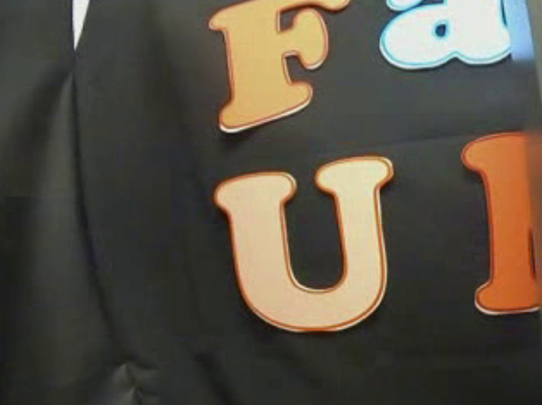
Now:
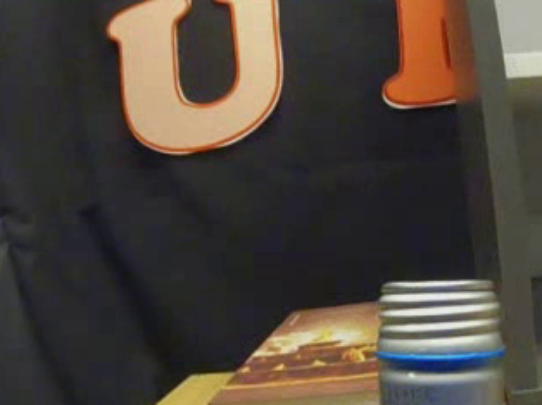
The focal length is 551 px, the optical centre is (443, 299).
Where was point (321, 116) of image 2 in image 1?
[419, 309]
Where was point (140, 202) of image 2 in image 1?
[253, 359]
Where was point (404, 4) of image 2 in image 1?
[495, 212]
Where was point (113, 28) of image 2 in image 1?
[220, 196]
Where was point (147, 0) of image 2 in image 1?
[252, 174]
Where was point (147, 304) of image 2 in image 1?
out of view
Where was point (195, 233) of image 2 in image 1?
[309, 397]
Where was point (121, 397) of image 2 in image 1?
out of view
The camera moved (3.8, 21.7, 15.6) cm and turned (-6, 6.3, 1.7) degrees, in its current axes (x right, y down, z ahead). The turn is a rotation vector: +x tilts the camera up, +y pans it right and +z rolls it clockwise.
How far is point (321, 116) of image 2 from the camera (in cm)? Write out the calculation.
Same point in image 1: (419, 309)
Lens distortion: too large to triangulate
Depth by eye: about 70.2 cm
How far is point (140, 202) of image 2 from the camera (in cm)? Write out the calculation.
Same point in image 1: (253, 359)
Lens distortion: too large to triangulate
Depth by eye: about 74.9 cm
